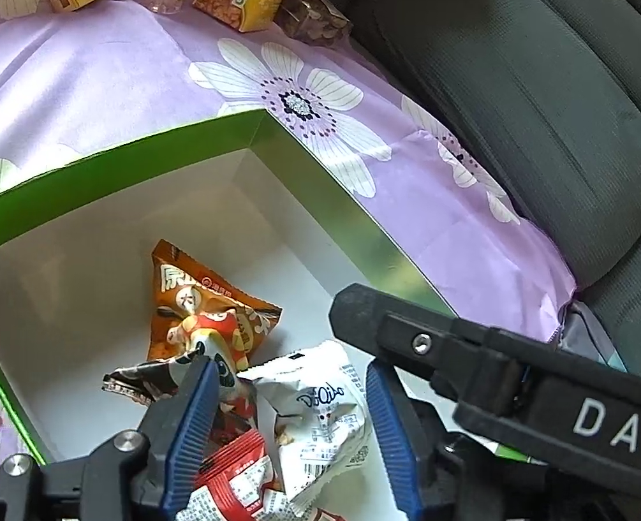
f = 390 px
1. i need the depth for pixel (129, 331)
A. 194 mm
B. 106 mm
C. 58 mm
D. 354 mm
A
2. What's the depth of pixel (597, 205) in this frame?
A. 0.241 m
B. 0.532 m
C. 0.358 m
B
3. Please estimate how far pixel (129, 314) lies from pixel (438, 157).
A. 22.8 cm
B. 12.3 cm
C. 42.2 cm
C
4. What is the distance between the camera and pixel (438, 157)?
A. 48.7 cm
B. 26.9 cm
A
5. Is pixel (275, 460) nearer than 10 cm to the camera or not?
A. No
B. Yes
A
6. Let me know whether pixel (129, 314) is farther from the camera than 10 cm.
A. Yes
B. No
A
